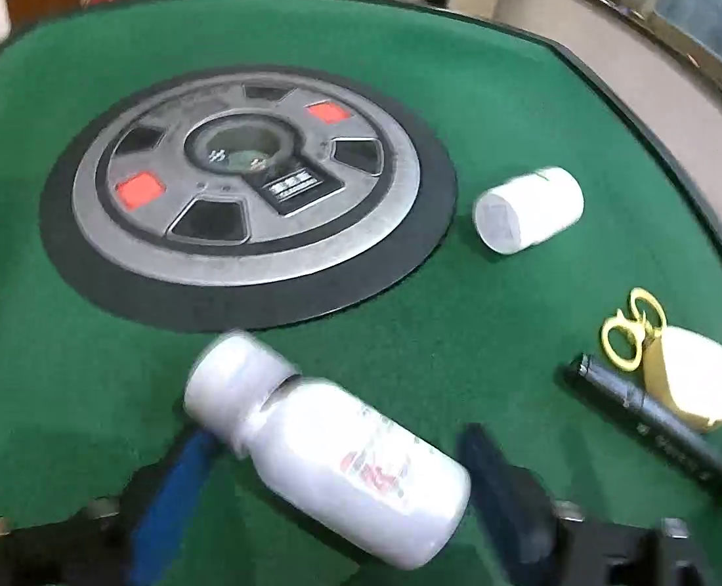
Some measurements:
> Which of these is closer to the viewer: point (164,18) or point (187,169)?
point (187,169)
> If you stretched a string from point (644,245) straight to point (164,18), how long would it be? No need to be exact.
about 21 in
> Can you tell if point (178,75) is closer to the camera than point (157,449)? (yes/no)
no
